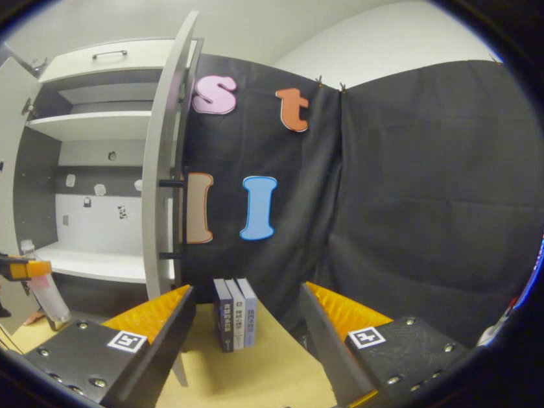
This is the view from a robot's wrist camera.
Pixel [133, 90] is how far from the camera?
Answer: It's about 0.427 metres away.
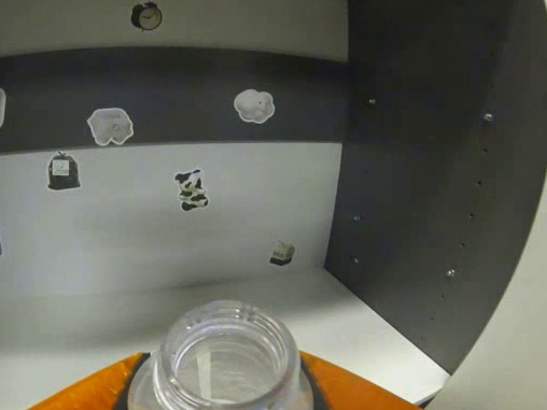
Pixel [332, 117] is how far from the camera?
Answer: It's about 0.420 metres away.
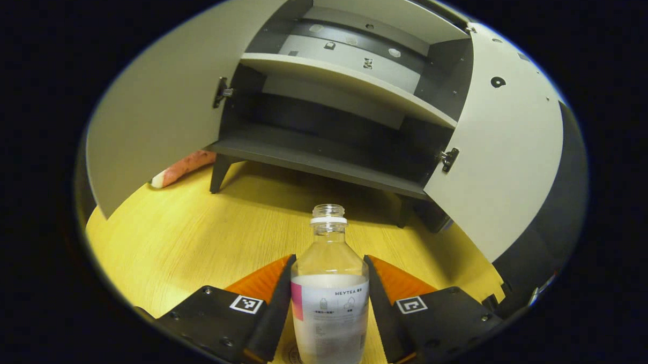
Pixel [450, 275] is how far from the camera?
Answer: It's about 0.254 metres away.
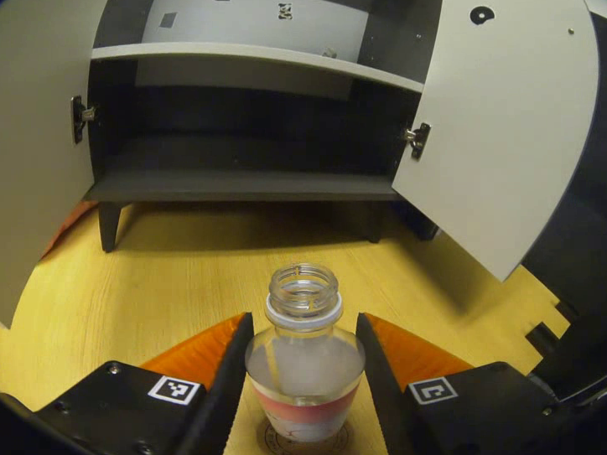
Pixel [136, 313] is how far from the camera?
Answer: It's about 0.259 metres away.
